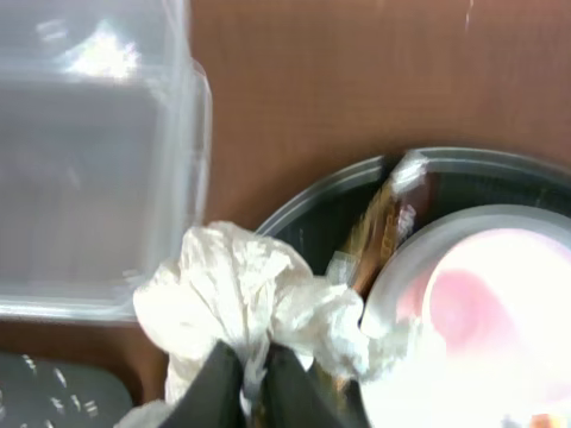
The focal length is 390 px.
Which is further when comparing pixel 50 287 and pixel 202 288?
pixel 50 287

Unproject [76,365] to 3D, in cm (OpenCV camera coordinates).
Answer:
(-14.2, 10.3, 25.0)

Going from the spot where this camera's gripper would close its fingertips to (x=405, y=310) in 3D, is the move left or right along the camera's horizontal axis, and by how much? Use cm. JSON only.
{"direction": "right", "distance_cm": 8.4}

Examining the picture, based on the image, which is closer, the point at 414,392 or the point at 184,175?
the point at 414,392

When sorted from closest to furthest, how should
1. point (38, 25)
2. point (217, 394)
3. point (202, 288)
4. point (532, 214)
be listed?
point (217, 394) < point (202, 288) < point (532, 214) < point (38, 25)

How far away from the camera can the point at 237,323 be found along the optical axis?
0.089 meters

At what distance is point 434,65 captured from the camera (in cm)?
31.1

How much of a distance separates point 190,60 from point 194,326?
266 millimetres

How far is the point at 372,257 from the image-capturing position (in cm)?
26.2

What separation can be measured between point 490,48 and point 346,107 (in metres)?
0.126

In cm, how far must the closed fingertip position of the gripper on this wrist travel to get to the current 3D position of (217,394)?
3.2

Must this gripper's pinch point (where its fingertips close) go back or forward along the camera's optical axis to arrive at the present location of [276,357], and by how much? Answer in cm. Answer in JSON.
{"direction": "back", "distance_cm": 1.7}

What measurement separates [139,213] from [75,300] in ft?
0.245

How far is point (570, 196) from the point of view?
0.892 ft

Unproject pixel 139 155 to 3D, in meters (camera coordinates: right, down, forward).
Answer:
(-0.110, -0.044, 0.283)

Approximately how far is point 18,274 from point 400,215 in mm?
274

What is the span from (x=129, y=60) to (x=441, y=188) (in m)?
0.259

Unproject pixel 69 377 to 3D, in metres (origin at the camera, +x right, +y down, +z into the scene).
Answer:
(-0.146, 0.110, 0.248)

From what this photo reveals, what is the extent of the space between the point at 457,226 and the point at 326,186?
0.088 meters

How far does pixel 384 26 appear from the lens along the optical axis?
318 millimetres

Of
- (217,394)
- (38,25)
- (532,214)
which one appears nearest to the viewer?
(217,394)

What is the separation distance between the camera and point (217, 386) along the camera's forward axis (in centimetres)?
6.5

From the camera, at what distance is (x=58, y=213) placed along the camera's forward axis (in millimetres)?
273

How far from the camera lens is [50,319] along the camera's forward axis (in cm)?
25.8

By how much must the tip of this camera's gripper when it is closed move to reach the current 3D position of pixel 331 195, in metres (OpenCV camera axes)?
(0.039, -0.047, 0.178)

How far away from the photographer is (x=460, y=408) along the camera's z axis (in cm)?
24.8
